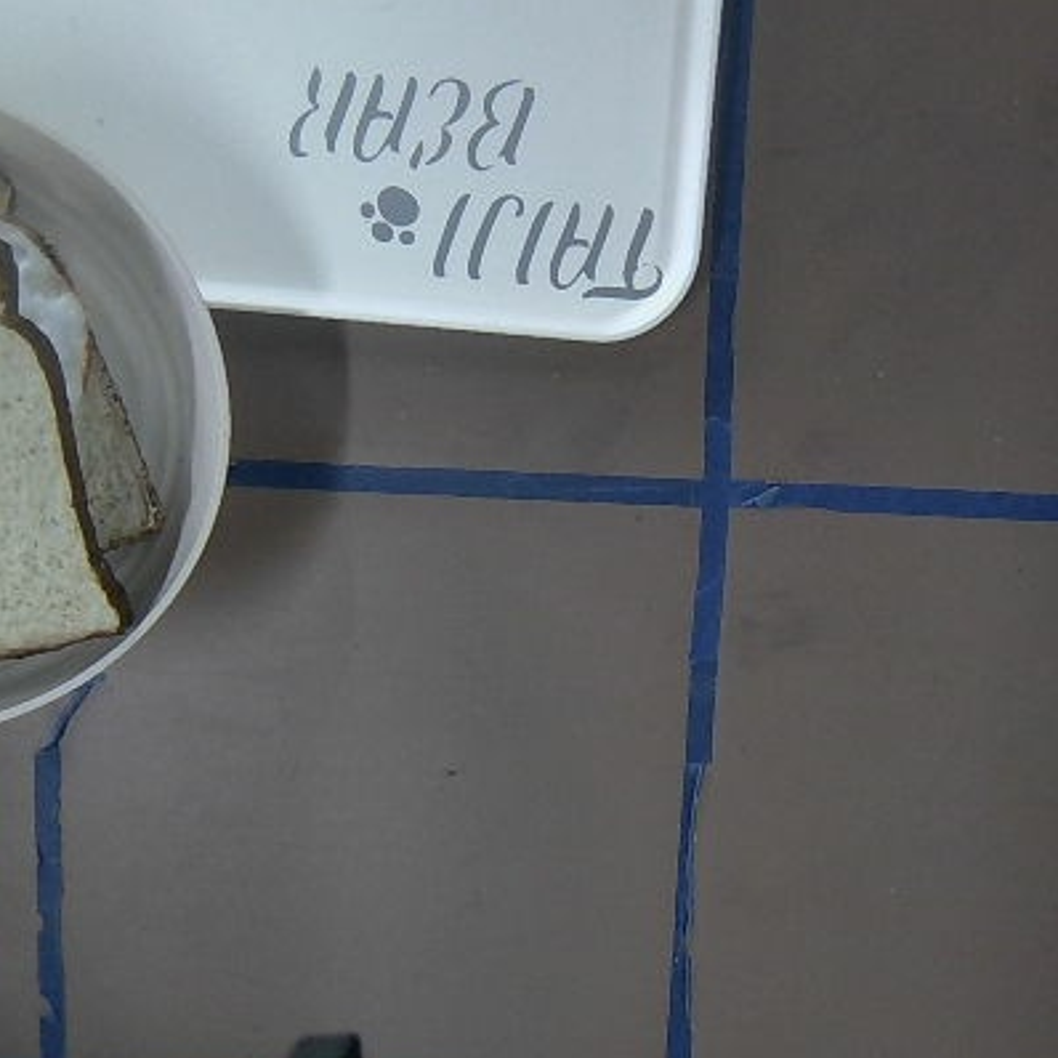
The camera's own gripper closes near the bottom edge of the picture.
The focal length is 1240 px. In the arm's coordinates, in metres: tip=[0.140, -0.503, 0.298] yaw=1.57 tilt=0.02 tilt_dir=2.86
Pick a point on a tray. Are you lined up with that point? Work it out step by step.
Tray: pixel (418, 147)
Going straight down, the gripper lands at: (670, 694)
Gap right in the picture ≈ -0.083 m
Gap up in the picture ≈ 0.195 m
Picture right, in the arm's axes = (cos(yaw), sin(yaw)) = (cos(1.57), sin(1.57)) = (0.001, 1.000)
Picture up, in the arm's axes = (-sin(yaw), cos(yaw)) = (-1.000, 0.001)
Move = gap right × picture right + gap up × picture up = -0.083 × (0.001, 1.000) + 0.195 × (-1.000, 0.001) = (-0.195, -0.083) m
Target = tip + move = (0.140, -0.503) + (-0.195, -0.083) = (-0.055, -0.586) m
Length of the move = √((-0.195)² + (-0.083)²) = 0.212 m
Lined up (within 0.02 m)? 0.212 ≥ 0.02, so no
